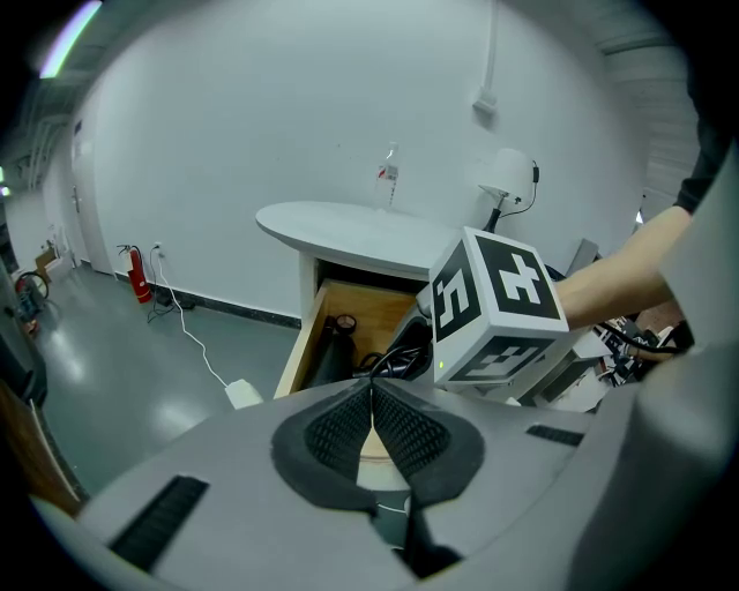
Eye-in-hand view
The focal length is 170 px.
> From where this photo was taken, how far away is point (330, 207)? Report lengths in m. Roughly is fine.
0.46
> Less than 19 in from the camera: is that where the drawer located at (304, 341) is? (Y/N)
Y.
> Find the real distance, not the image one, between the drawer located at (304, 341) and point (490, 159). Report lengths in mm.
911
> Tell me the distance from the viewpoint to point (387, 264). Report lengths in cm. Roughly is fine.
18
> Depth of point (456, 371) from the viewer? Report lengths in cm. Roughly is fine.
9
